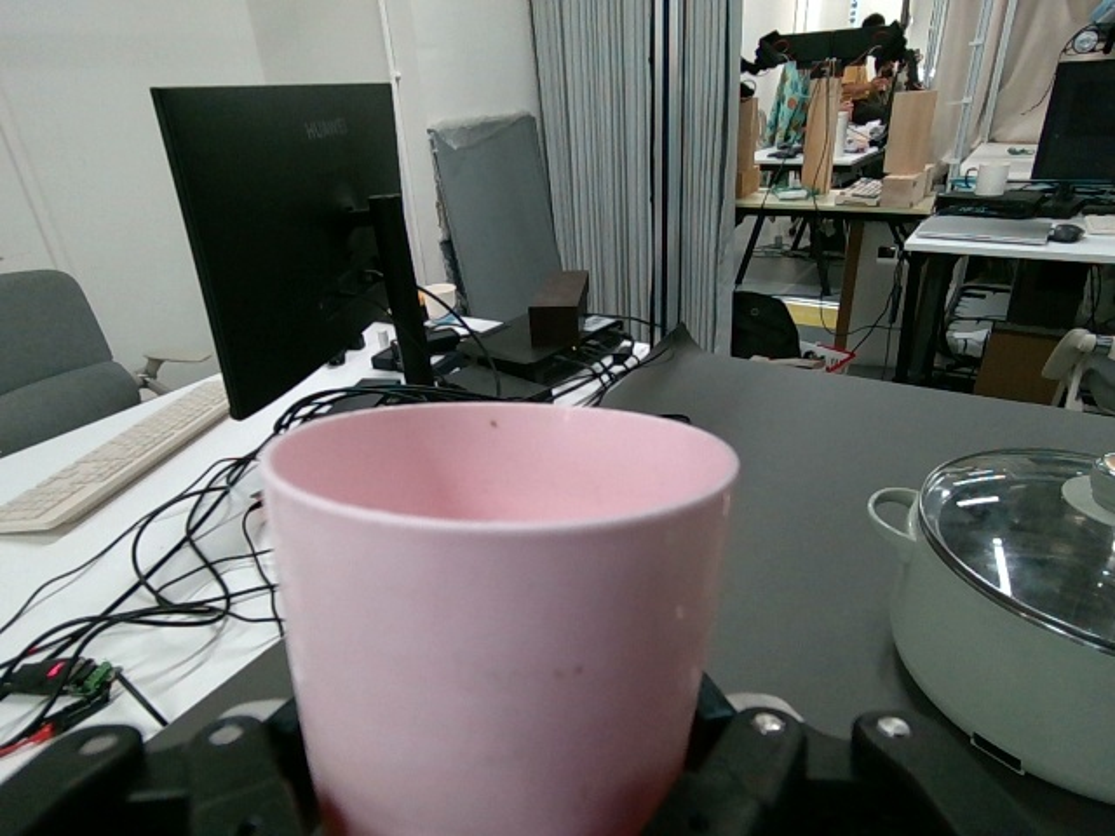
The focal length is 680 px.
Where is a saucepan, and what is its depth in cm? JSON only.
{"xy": [1004, 539], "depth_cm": 44.9}
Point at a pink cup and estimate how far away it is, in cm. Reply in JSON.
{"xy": [500, 566], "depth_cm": 9.5}
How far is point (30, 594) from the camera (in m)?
0.709
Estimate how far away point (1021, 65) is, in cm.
292.2
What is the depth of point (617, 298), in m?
2.532
